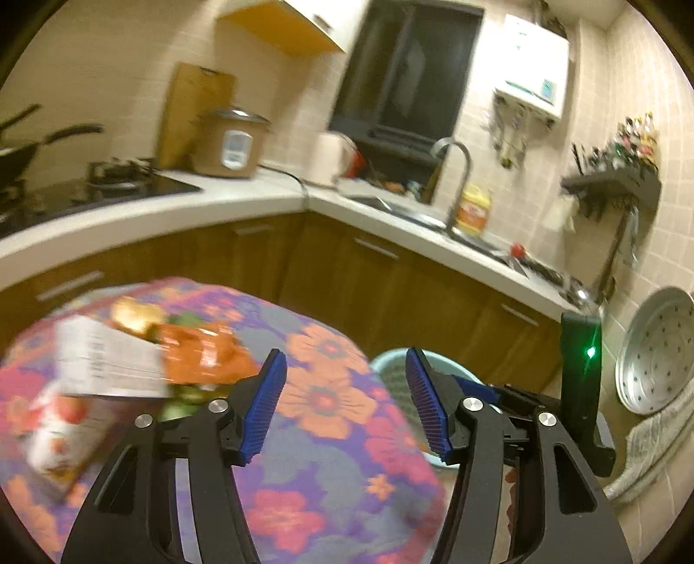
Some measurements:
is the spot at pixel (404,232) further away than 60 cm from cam Yes.
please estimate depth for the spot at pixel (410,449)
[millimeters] ~255 mm.
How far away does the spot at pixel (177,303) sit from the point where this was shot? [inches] ~14.0 in.
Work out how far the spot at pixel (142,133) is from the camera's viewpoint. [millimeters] ~638 mm.
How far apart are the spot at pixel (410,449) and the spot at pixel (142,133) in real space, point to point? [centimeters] ~117.5 cm.
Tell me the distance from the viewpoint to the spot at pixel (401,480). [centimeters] ~21.7 cm.
